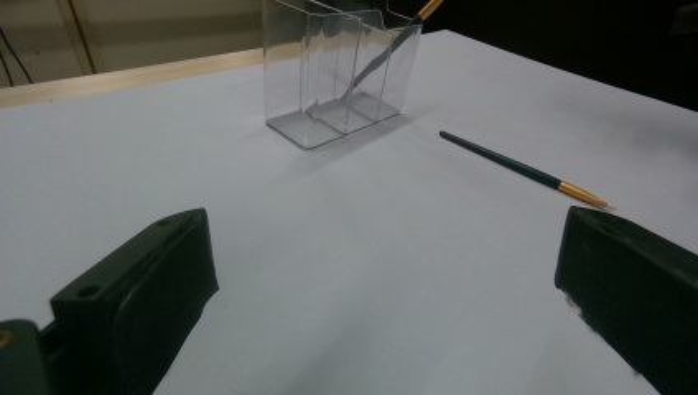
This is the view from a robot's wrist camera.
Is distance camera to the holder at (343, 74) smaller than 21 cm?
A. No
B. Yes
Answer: A.
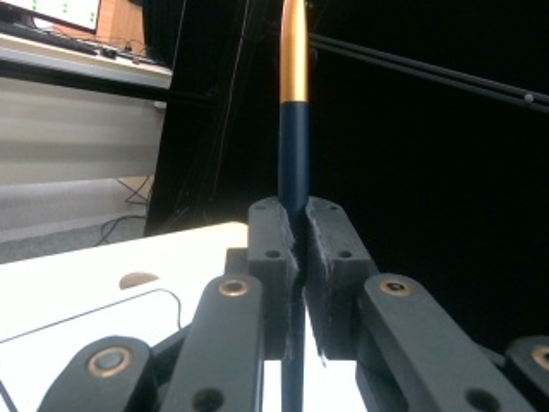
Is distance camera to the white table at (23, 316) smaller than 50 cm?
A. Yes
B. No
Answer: A.
